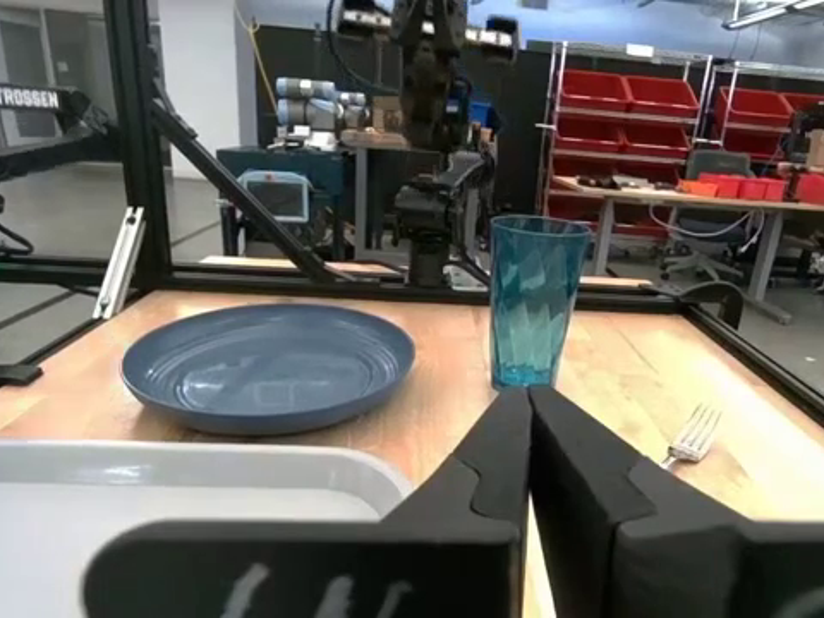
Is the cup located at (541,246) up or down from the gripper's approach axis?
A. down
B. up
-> A
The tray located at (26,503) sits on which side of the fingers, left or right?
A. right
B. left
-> B
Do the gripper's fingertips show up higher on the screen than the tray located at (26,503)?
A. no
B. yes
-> B
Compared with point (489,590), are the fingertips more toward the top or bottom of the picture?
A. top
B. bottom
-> A
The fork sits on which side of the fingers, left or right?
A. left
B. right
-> B
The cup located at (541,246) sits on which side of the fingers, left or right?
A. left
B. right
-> B
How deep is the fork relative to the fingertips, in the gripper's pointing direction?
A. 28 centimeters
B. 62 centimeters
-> A
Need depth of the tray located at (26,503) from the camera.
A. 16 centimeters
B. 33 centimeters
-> B
